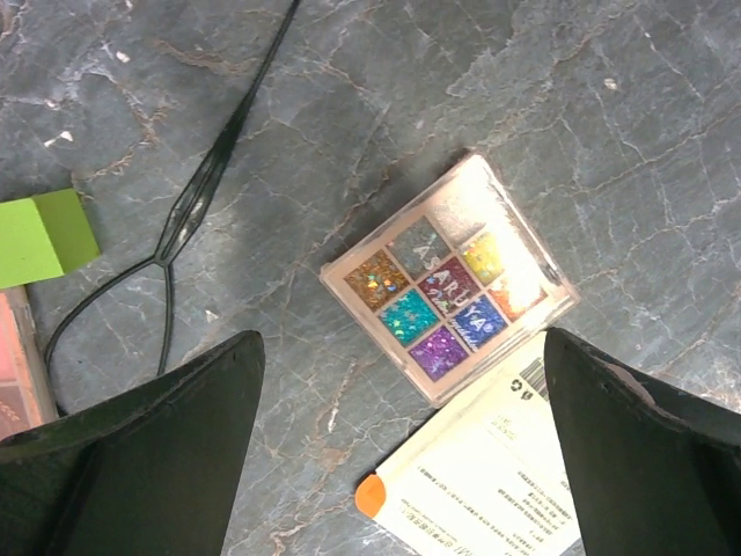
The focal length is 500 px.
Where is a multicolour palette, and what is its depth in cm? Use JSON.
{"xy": [449, 283], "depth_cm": 18.8}
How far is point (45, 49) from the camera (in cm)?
15.2
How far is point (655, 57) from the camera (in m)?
0.180
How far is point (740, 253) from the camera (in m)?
0.209
